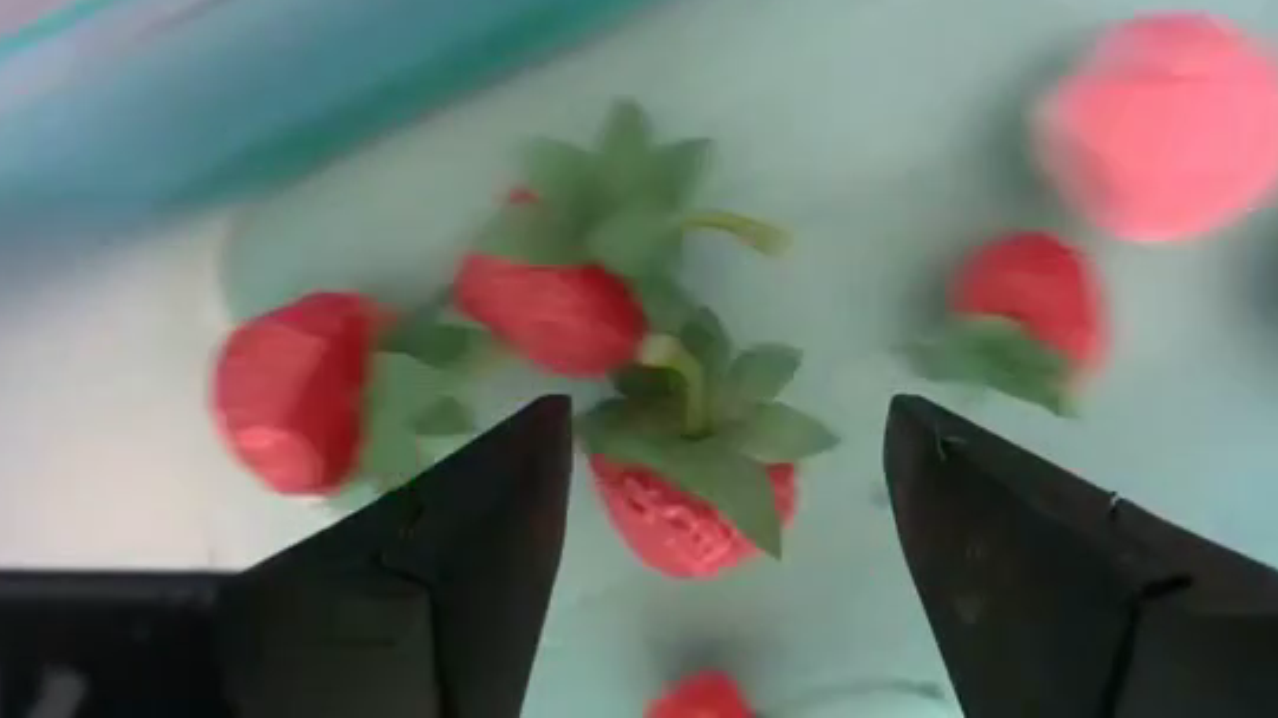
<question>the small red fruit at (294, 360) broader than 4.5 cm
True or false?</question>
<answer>False.</answer>
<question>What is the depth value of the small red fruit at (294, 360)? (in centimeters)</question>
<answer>~11.3 cm.</answer>
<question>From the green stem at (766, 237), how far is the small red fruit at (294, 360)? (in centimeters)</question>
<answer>~8.0 cm.</answer>
